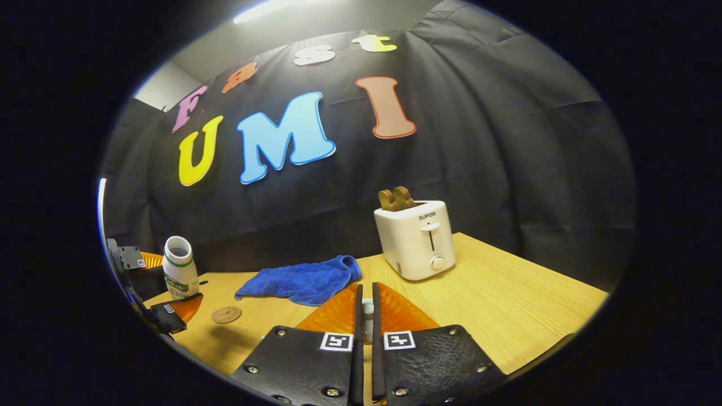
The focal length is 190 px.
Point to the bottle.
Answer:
[179, 269]

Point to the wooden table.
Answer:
(507,304)

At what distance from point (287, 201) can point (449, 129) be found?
620 mm

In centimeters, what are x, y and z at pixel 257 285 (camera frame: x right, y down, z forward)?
(-27.7, 23.1, 38.3)

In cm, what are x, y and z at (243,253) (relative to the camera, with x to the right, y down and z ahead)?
(-44.1, 19.0, 55.1)

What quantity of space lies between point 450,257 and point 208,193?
821 mm

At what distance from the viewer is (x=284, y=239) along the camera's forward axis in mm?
545

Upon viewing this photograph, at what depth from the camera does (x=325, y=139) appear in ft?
1.740

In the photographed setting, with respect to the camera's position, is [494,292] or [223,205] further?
[223,205]

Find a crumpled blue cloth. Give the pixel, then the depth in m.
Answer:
(302, 279), 0.395 m

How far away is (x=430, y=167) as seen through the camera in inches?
22.58

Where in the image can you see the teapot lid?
[367, 309]

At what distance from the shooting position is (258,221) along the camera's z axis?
53.3 centimetres

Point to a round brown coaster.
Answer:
(226, 314)

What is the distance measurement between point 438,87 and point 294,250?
2.890 ft

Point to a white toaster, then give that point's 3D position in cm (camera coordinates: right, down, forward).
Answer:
(417, 239), at (10.0, 6.3, 30.3)

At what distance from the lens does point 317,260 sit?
1.834 feet

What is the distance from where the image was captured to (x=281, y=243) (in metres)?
0.546

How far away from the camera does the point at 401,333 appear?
0.210 ft

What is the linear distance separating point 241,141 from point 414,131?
0.630 metres

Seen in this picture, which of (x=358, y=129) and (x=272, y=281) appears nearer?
(x=272, y=281)

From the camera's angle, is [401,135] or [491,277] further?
[401,135]

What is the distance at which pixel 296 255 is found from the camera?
21.76 inches
